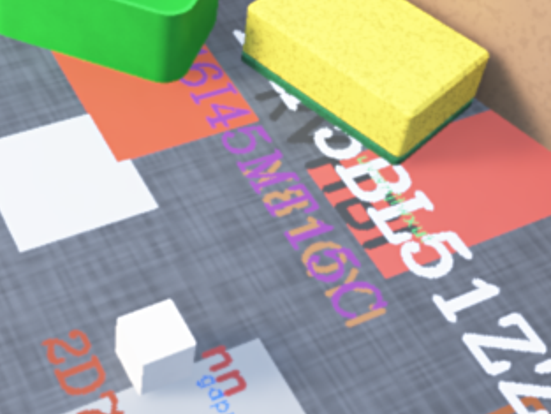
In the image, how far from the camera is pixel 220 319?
434mm

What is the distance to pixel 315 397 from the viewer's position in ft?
1.366

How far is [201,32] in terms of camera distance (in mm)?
526

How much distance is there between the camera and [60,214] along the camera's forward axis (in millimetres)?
458

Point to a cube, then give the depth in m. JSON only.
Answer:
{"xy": [155, 347], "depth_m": 0.396}

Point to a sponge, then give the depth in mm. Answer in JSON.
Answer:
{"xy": [363, 59], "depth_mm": 494}
